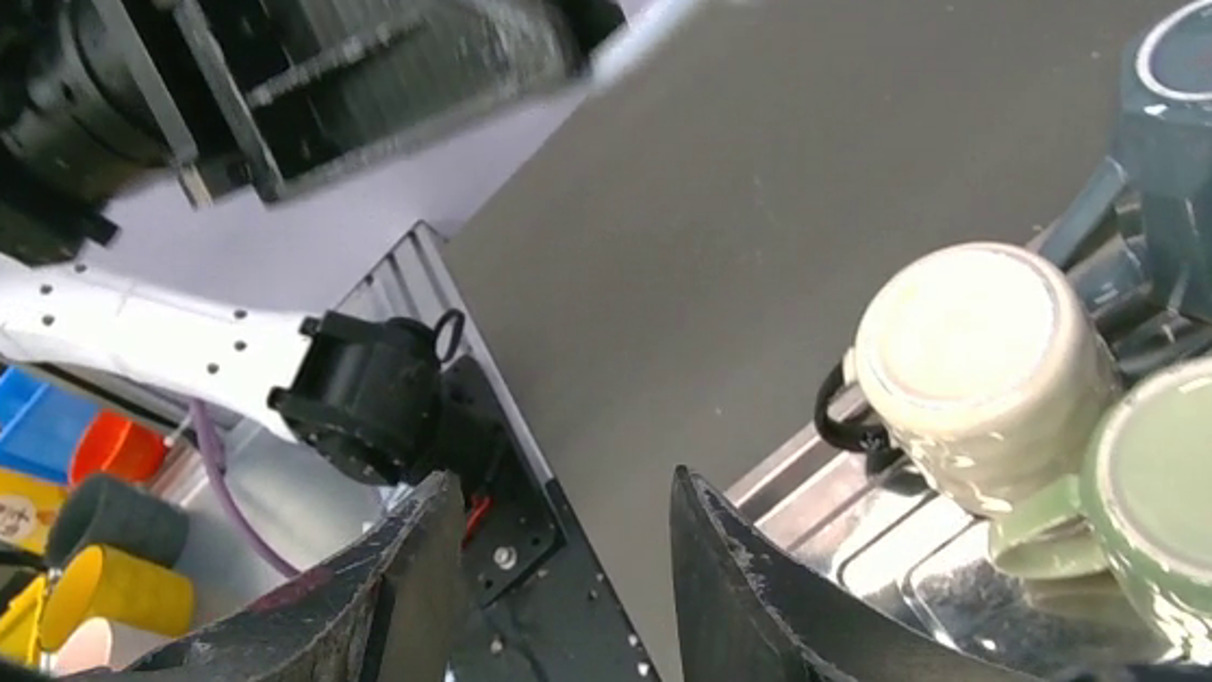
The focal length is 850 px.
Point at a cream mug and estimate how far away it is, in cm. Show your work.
Location: (982, 363)
Edge pixels: (889, 436), (1082, 307)
Size in pixels = sqrt((1082 - 889)^2 + (436 - 307)^2) = 232 px
Actual size ≈ 8.0 cm
Distance = focal length * actual size / size in pixels = 850 * 8.0 / 232 = 29.3 cm
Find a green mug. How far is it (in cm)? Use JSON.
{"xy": [1169, 504], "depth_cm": 24.6}
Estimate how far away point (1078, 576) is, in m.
0.332
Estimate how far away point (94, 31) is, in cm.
22.2
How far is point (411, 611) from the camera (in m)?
0.098
